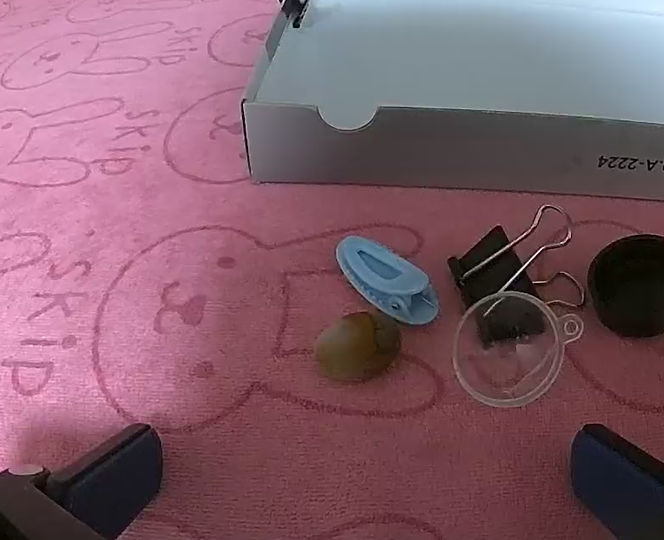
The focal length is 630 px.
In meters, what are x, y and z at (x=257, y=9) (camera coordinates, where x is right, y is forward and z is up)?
(-0.050, 0.391, 0.171)

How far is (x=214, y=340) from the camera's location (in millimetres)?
187

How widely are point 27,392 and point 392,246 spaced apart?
128mm

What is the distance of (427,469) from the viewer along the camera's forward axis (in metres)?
0.15

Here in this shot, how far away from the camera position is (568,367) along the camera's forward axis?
6.85 inches

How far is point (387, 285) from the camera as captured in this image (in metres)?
0.19

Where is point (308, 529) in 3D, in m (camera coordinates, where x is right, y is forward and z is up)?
(-0.006, 0.144, -0.062)

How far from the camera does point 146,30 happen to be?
0.38 m

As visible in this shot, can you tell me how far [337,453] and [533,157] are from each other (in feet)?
0.42

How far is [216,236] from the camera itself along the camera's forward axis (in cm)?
22.1

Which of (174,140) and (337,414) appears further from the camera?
(174,140)

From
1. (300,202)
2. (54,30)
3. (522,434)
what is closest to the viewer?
(522,434)

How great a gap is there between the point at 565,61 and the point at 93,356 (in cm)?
27.6

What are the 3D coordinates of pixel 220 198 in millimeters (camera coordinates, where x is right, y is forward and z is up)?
(-42, 236, 27)

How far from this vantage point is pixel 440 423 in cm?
16.3

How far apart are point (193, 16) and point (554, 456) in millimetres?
355

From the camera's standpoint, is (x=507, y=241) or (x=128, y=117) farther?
(x=128, y=117)

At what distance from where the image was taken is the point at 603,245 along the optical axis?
21.0 cm

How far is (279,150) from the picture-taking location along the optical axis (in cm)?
22.9

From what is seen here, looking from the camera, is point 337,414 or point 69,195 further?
point 69,195

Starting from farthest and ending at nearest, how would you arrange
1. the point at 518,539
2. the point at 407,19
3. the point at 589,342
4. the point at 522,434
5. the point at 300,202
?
1. the point at 407,19
2. the point at 300,202
3. the point at 589,342
4. the point at 522,434
5. the point at 518,539

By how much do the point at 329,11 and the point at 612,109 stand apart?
182 millimetres

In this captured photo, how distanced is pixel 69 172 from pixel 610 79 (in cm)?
27.1
